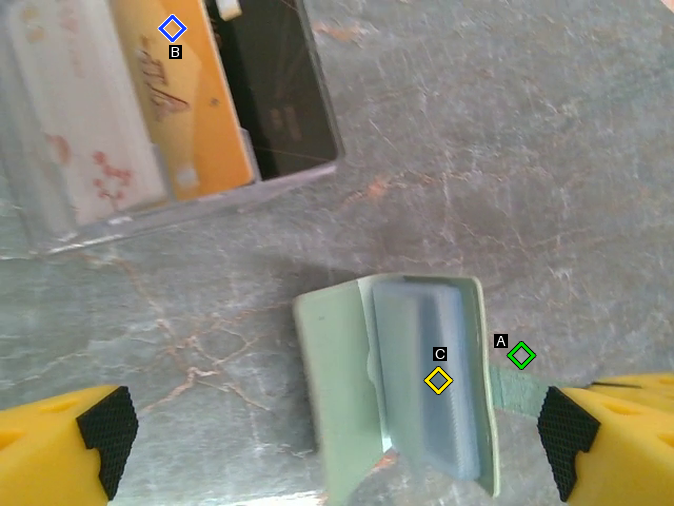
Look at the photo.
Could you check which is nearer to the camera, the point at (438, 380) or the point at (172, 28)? The point at (172, 28).
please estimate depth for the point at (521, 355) About 32.2 cm.
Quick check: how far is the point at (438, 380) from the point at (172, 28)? About 19.0 cm.
